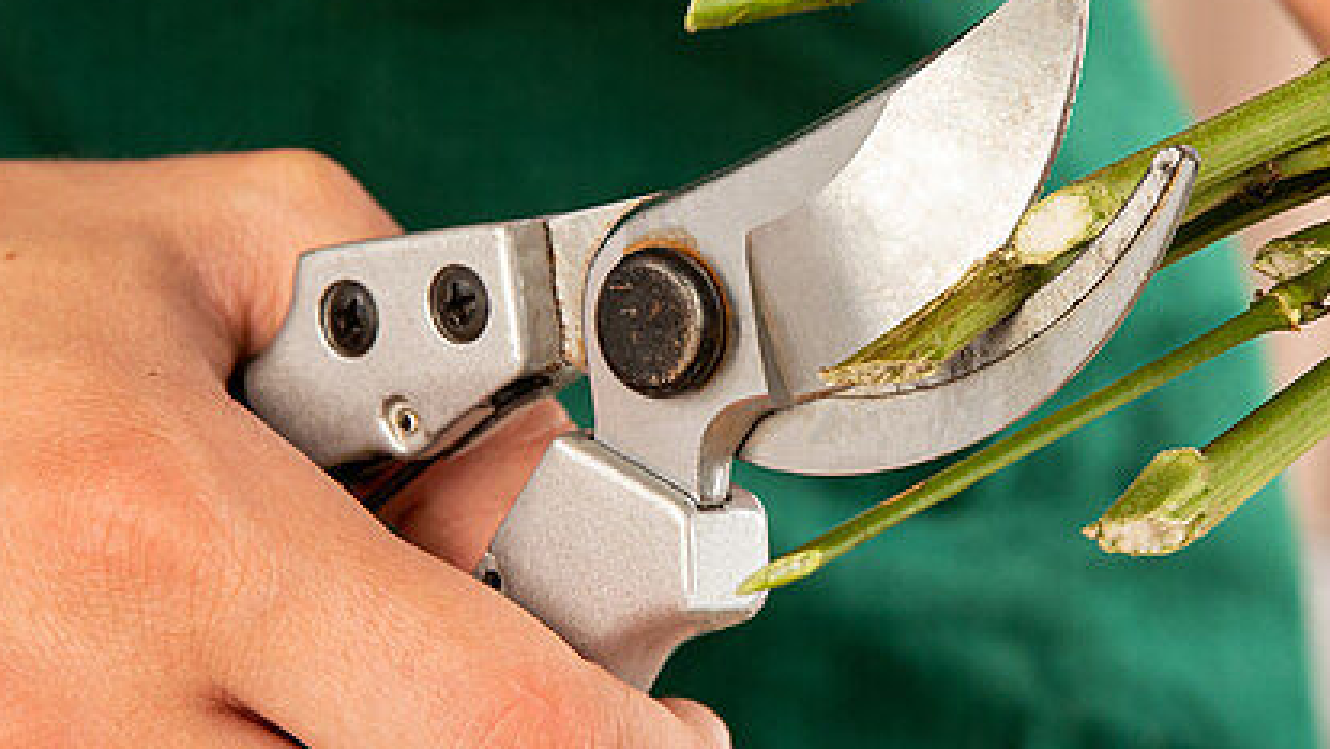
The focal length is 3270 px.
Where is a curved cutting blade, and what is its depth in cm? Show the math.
Position in the image: (852, 223)
Opposite edges: (611, 445), (1090, 4)
Size in the image = √((1090 − 611)² + (445 − 4)²) = 651 px
Actual size ≈ 7.6 cm
Distance = focal length × actual size ÷ size in the image = 3270 × 7.6 ÷ 651 = 38.2 cm
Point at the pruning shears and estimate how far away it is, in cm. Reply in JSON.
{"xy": [711, 355], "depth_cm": 39.9}
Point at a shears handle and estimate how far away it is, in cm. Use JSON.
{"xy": [570, 583], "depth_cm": 41.8}
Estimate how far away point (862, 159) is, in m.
0.378
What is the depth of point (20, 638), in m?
0.389
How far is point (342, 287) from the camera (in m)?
0.421
